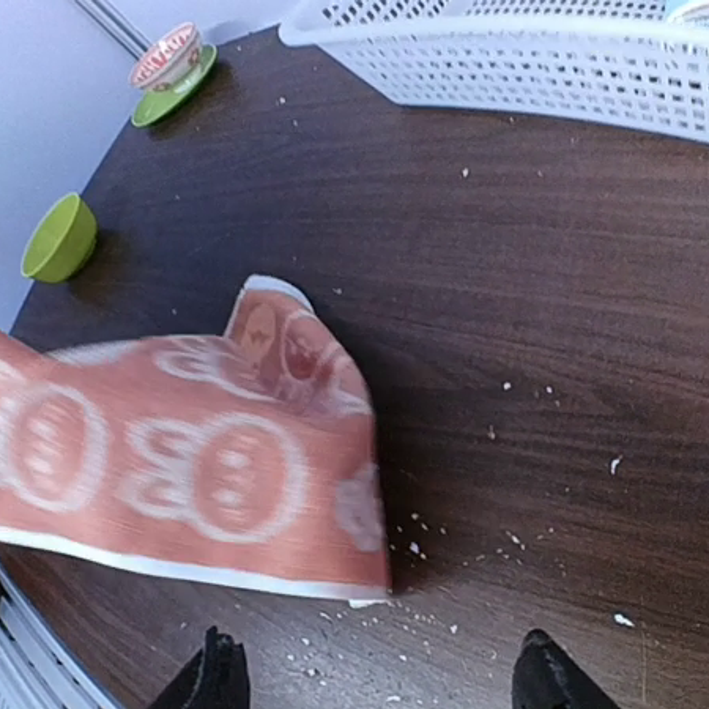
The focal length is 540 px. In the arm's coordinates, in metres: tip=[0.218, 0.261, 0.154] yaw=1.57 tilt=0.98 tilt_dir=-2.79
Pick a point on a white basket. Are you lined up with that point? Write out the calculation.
White basket: pixel (604, 62)
Where the gripper would land if lowered straight down: (534, 634)
Gap right in the image ~ 0.098 m
Gap up in the image ~ 0.242 m
Image right, in the arm's axes = (cos(yaw), sin(yaw)) = (cos(1.57), sin(1.57)) = (0.001, 1.000)
Image up, in the arm's axes = (-sin(yaw), cos(yaw)) = (-1.000, 0.001)
Move = gap right * image right + gap up * image up = 0.098 * (0.001, 1.000) + 0.242 * (-1.000, 0.001) = (-0.242, 0.098) m
New position = tip + move = (0.218, 0.261) + (-0.242, 0.098) = (-0.024, 0.359) m
Length of the move = sqrt((-0.242)**2 + 0.098**2) = 0.261 m
Lined up (within 0.02 m)? 0.261 >= 0.02, so no
